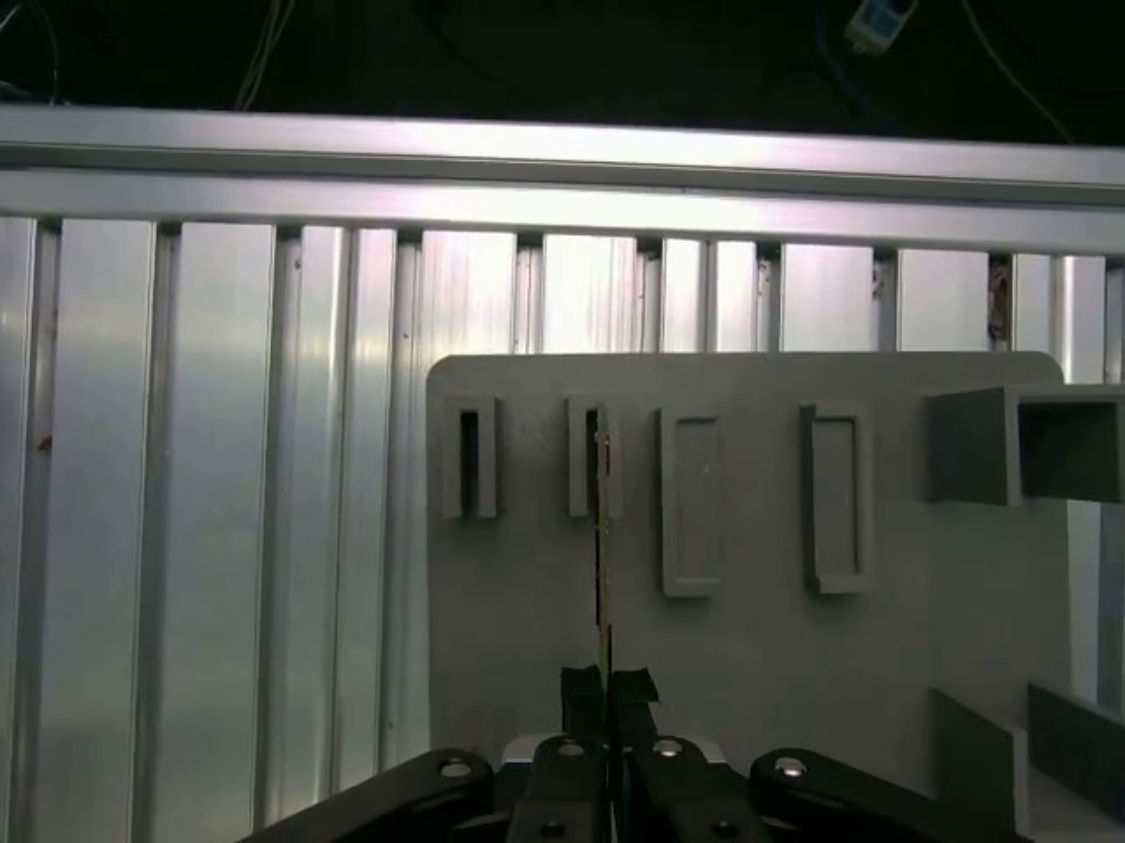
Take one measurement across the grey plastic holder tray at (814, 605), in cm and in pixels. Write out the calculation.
True span: about 20.6 cm
Opposite edges: (431, 596), (1066, 596)
Span in the image = 1066 - 431 = 635 px
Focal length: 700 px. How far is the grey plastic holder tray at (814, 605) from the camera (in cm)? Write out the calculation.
Depth = focal length * true span / span in the image = 700 * 20.6 / 635 = 22.7 cm
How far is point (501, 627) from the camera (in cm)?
22.1
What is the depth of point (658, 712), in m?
0.220
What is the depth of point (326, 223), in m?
0.232
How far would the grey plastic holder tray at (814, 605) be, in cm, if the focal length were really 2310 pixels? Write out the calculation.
Depth = focal length * true span / span in the image = 2310 * 20.6 / 635 = 74.9 cm
